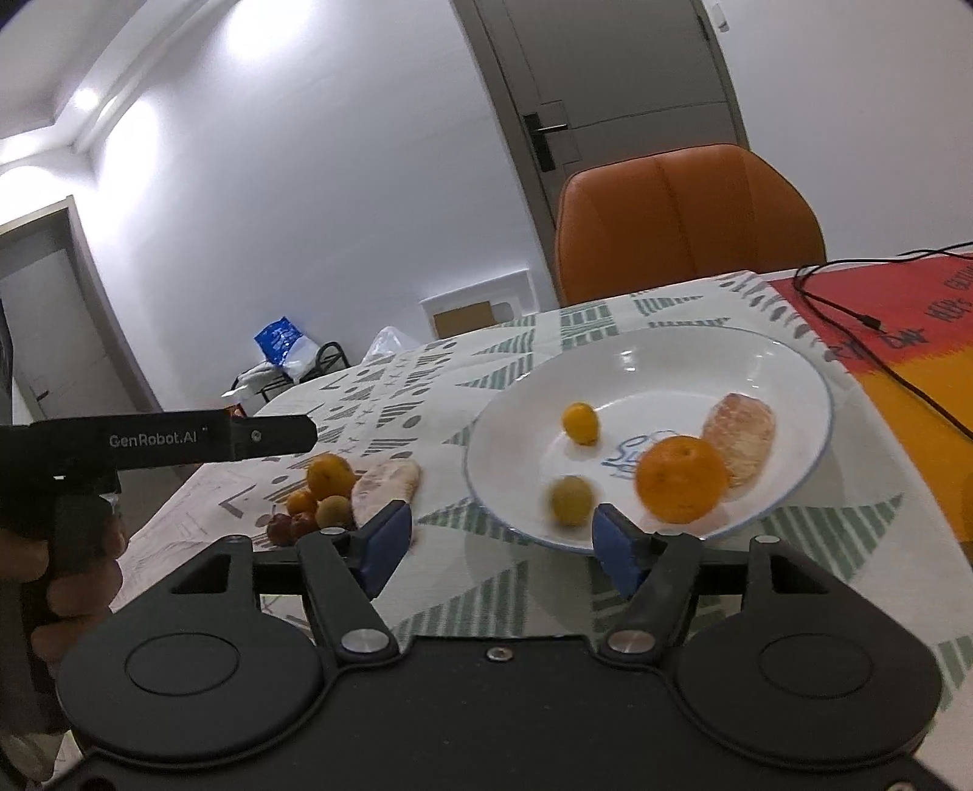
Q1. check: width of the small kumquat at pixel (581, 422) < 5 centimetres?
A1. yes

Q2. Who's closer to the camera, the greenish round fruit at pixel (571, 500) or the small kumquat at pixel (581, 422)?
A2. greenish round fruit

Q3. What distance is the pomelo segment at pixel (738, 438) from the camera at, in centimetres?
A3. 21.4

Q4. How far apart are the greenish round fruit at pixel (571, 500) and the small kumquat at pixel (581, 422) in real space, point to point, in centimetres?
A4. 6.7

